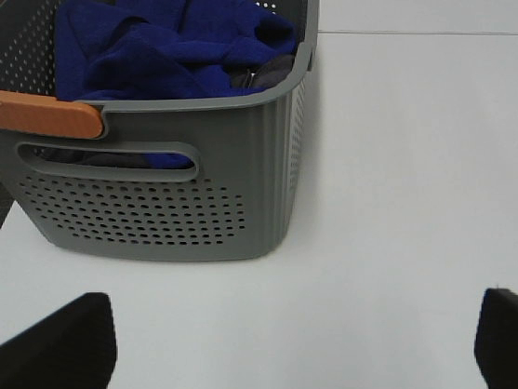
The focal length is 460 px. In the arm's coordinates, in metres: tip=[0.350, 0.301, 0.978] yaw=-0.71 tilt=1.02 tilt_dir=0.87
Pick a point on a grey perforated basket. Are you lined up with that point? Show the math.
Grey perforated basket: pixel (167, 219)
Where the gripper would land, going straight down: below the image
Offset right in the image: about -0.098 m
Offset up in the image: about 0.164 m
Image right, in the arm's axes = (cos(yaw), sin(yaw)) = (cos(-0.71), sin(-0.71)) = (0.758, -0.652)
Image up, in the arm's axes = (-sin(yaw), cos(yaw)) = (0.652, 0.758)
Move = offset right * image right + offset up * image up = -0.098 * (0.758, -0.652) + 0.164 * (0.652, 0.758) = (0.033, 0.188) m
Goal = tip + move = (0.350, 0.301) + (0.033, 0.188) = (0.383, 0.489) m
Length of the move = sqrt(0.033^2 + 0.188^2) = 0.191 m
Lined up (within 0.02 m)? 0.191 >= 0.02, so no
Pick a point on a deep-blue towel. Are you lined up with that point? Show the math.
Deep-blue towel: pixel (158, 51)
Where the gripper would land, going straight down: below the image
Offset right in the image: about -0.118 m
Offset up in the image: about 0.302 m
Image right, in the arm's axes = (cos(yaw), sin(yaw)) = (cos(-0.71), sin(-0.71)) = (0.758, -0.652)
Image up, in the arm's axes = (-sin(yaw), cos(yaw)) = (0.652, 0.758)
Move = offset right * image right + offset up * image up = -0.118 * (0.758, -0.652) + 0.302 * (0.652, 0.758) = (0.107, 0.306) m
Goal = tip + move = (0.350, 0.301) + (0.107, 0.306) = (0.457, 0.607) m
Length of the move = sqrt(0.107^2 + 0.306^2) = 0.324 m
Lined up (within 0.02 m)? 0.324 >= 0.02, so no
